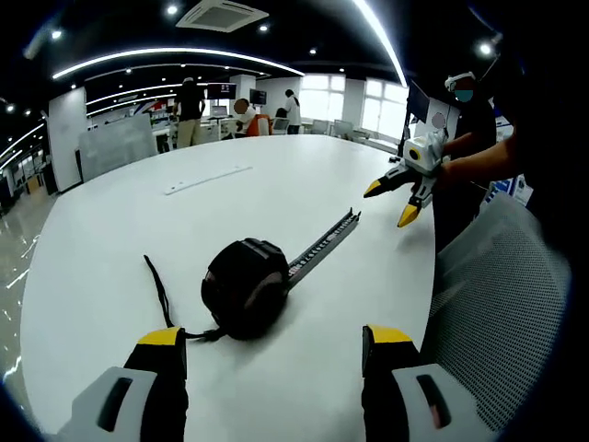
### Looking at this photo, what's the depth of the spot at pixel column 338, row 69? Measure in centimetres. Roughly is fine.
439 centimetres

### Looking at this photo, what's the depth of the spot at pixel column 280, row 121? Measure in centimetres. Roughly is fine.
377 centimetres

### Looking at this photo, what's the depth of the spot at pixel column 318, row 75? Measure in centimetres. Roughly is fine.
494 centimetres

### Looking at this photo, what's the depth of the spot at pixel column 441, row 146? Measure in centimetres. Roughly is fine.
25 centimetres

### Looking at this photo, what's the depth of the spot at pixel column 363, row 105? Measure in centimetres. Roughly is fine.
460 centimetres

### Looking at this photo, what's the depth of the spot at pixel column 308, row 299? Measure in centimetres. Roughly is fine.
22 centimetres

